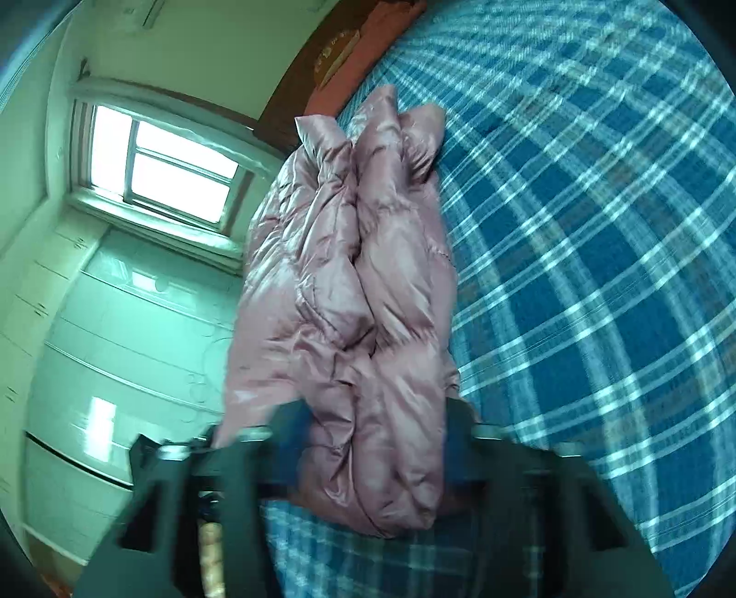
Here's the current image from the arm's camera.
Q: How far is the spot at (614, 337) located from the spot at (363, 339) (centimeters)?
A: My estimate is 10.8 cm.
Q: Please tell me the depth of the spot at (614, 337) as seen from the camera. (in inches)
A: The depth is 3.2 in.
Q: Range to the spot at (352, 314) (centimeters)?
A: 12.2 cm.
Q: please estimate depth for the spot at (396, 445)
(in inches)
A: I'd say 3.7 in.
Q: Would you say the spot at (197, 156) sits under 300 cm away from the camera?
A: yes
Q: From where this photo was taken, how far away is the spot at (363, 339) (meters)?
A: Approximately 0.123 m.
